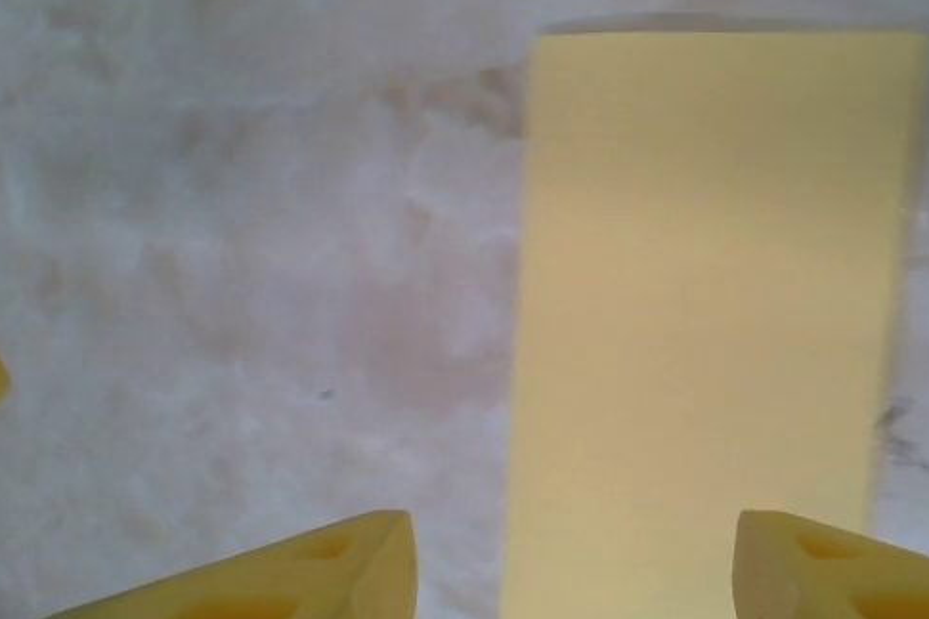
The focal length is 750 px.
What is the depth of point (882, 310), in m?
0.17
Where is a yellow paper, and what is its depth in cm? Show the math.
Location: (717, 178)
Opposite edges: (516, 361), (885, 381)
Span in the image = sqrt((885 - 516)^2 + (381 - 361)^2) = 370 px
True span: about 9.8 cm
Distance from the camera = focal length * true span / span in the image = 750 * 9.8 / 370 = 19.9 cm
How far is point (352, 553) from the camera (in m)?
0.08
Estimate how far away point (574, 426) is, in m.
0.21
